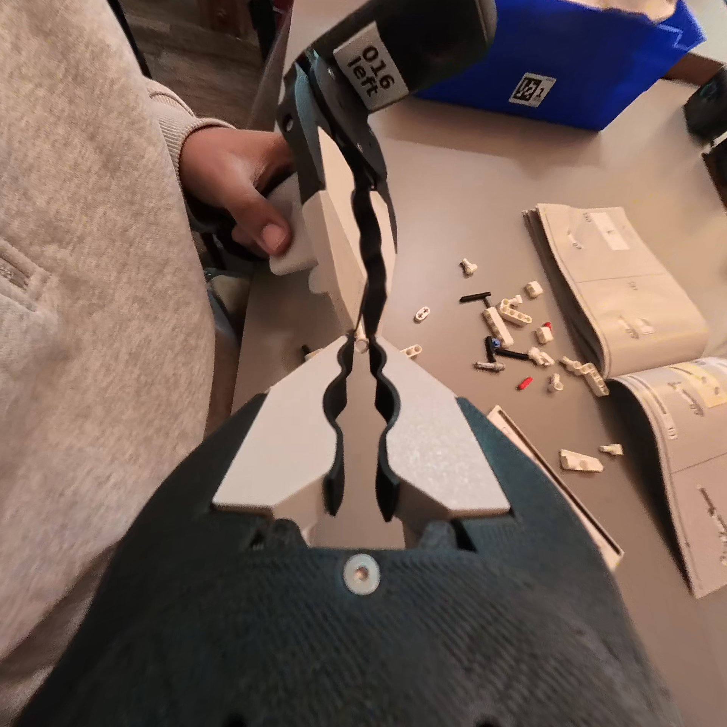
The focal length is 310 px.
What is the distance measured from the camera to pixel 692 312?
29.8cm

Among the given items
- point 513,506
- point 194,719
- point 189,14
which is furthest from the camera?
point 189,14

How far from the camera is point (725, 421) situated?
0.257 meters

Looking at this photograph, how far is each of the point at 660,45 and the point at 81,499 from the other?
0.608 metres

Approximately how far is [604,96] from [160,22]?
187.4 centimetres

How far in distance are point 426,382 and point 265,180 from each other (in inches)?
6.76

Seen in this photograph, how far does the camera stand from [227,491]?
0.066 m

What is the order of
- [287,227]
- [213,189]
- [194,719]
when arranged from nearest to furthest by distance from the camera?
1. [194,719]
2. [287,227]
3. [213,189]

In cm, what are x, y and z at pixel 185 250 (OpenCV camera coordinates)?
(-11.1, -7.0, 19.1)

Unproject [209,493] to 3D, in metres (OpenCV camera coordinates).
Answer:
(-0.033, 0.028, 0.066)

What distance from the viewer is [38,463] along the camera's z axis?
0.464 ft

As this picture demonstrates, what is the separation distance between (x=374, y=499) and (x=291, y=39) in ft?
1.586

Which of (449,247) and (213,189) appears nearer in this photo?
(213,189)

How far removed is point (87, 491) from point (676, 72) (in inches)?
35.42

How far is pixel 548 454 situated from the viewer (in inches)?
9.79

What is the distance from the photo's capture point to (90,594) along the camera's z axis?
15.9cm

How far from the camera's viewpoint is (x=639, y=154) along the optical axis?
1.336 feet

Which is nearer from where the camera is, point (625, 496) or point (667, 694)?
point (667, 694)

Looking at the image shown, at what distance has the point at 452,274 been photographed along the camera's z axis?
287 mm

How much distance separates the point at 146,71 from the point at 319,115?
27.74 inches

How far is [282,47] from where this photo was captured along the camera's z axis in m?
0.481

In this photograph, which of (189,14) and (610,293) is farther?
(189,14)

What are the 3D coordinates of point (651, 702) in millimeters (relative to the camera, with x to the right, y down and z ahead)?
(38, 44, 40)
